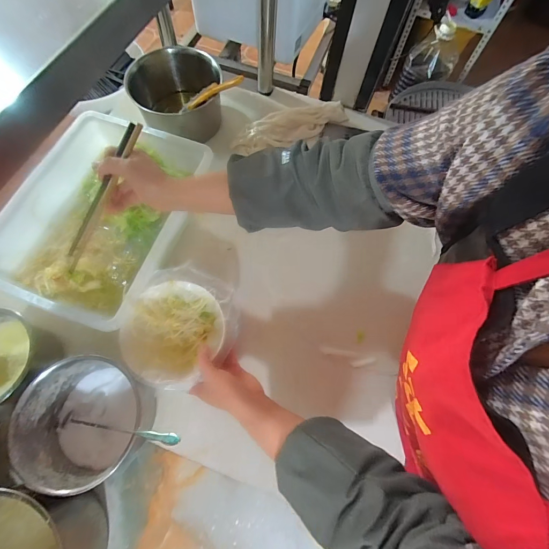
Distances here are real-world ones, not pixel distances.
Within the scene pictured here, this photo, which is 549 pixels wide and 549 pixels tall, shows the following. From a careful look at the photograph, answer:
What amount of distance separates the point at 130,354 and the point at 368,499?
13.99 inches

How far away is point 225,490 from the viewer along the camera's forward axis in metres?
0.47

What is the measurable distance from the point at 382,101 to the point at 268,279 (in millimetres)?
1804

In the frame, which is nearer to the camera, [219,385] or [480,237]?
[480,237]

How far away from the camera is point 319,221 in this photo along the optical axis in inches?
16.01

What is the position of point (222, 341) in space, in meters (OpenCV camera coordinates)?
(-0.077, 0.099, 0.465)

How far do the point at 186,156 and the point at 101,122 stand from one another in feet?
0.60

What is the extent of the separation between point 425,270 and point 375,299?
4.39 inches

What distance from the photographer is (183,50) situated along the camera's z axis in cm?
65.1

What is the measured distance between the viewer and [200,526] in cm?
46.2

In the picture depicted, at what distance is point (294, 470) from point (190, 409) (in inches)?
8.60

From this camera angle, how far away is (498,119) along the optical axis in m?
0.21

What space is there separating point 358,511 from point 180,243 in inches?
18.58

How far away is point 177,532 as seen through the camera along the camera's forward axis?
1.507 feet

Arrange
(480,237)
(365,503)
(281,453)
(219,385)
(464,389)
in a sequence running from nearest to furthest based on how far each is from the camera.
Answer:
(464,389) < (480,237) < (365,503) < (281,453) < (219,385)

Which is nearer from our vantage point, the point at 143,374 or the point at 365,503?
the point at 365,503

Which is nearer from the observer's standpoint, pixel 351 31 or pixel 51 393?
pixel 51 393

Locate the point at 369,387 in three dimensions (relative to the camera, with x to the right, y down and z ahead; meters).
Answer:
(0.160, 0.190, 0.532)

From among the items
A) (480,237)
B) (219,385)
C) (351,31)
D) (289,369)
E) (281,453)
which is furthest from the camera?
(351,31)

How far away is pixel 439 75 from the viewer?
163.3 centimetres

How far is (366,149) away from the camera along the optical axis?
329mm

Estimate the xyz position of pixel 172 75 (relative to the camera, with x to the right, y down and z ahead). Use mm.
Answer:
(-233, -457, 693)

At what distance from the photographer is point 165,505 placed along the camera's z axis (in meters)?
0.47
